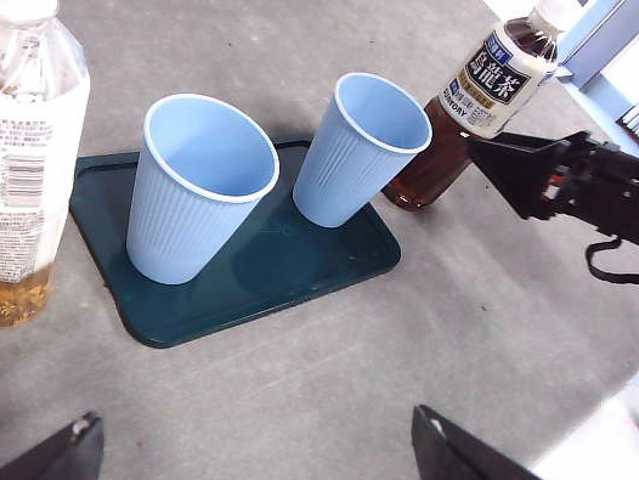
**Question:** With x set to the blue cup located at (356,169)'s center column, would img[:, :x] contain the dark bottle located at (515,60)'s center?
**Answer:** no

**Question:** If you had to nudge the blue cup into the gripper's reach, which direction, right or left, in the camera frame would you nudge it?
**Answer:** left

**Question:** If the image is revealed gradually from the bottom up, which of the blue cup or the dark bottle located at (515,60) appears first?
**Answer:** the blue cup

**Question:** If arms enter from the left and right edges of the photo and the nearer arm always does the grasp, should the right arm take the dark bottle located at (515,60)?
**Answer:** yes

